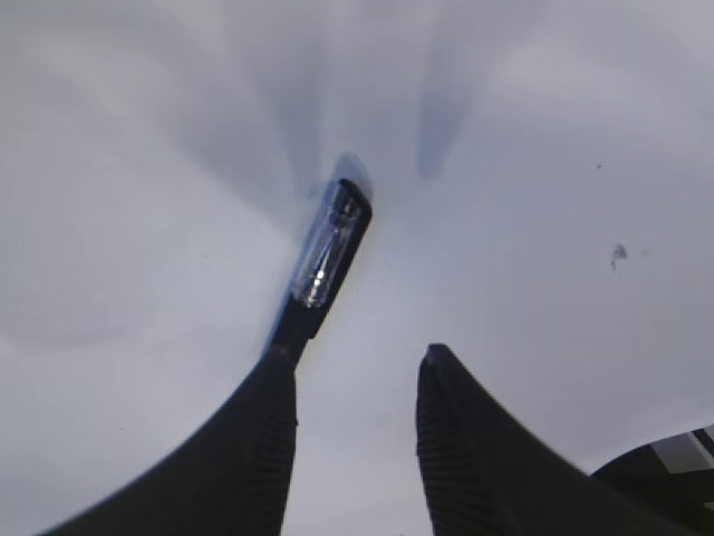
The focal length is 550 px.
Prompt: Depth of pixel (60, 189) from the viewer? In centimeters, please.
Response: 14.4

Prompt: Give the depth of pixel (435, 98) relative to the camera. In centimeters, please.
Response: 14.6

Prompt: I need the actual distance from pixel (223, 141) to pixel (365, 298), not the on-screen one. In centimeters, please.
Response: 6.3

